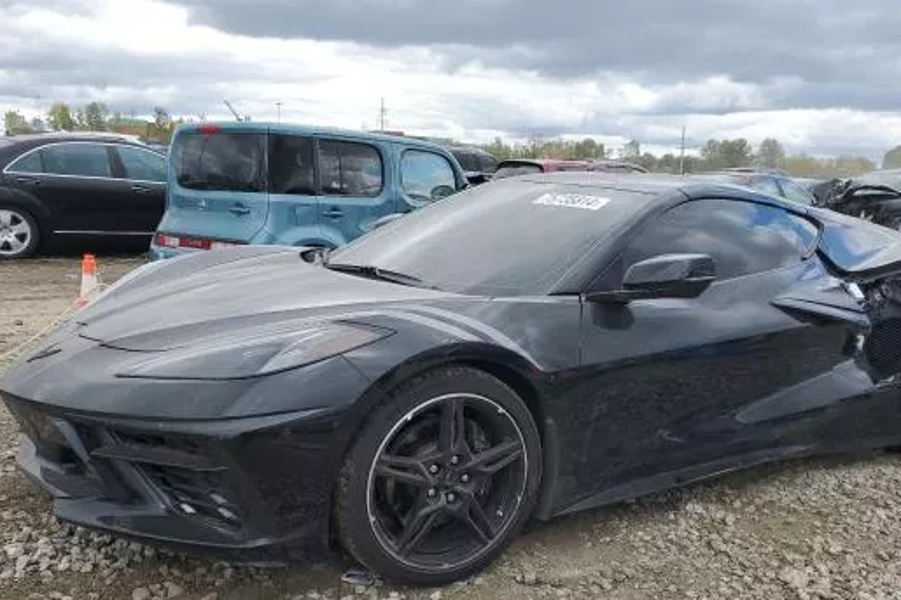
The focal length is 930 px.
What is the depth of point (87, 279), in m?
6.711
